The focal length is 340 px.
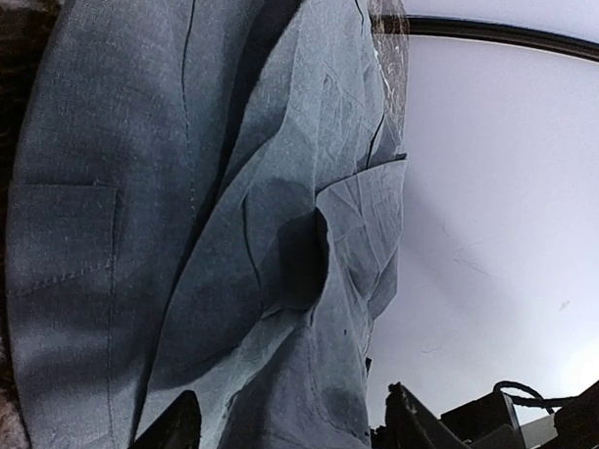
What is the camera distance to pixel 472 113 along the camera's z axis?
1.844 ft

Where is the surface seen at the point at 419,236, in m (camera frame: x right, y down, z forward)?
(0.237, 0.024, 0.639)

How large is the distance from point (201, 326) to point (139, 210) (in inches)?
2.05

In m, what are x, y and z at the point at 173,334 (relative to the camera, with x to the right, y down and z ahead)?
(-0.044, 0.038, 0.107)

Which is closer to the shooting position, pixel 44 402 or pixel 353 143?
pixel 44 402

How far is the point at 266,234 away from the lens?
155mm

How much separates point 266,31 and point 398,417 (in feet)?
0.454

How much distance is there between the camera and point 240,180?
0.122m

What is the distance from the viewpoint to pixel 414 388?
0.680 meters

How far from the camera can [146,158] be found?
8.9cm

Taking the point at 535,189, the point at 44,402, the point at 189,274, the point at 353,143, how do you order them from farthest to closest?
1. the point at 535,189
2. the point at 353,143
3. the point at 189,274
4. the point at 44,402

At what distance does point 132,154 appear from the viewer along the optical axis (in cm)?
8.4

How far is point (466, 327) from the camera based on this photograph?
0.617 m

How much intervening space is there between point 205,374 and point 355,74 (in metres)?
0.237

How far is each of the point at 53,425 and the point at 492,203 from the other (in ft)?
2.216

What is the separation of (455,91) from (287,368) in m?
0.632

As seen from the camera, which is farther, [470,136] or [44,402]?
[470,136]

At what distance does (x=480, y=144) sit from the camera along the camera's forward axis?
564 mm

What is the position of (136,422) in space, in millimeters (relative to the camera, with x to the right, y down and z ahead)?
(-60, 74, 100)

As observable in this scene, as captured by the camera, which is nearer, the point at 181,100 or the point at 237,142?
the point at 181,100

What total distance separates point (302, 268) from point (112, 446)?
0.130 m

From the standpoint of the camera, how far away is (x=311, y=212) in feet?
0.619

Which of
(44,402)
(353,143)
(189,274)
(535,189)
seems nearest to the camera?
(44,402)
